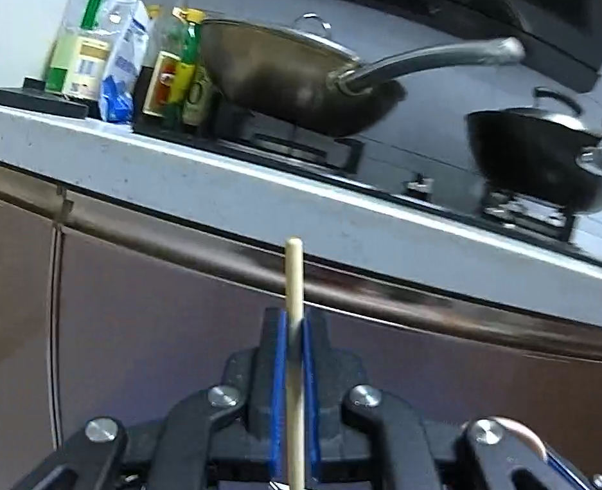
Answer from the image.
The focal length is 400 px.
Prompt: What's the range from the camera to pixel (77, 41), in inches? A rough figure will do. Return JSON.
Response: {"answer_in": 17}

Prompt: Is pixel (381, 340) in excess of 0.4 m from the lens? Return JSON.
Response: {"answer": false}

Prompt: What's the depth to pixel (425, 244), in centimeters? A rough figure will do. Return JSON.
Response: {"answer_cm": 27}

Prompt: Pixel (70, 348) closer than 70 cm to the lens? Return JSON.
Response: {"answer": true}

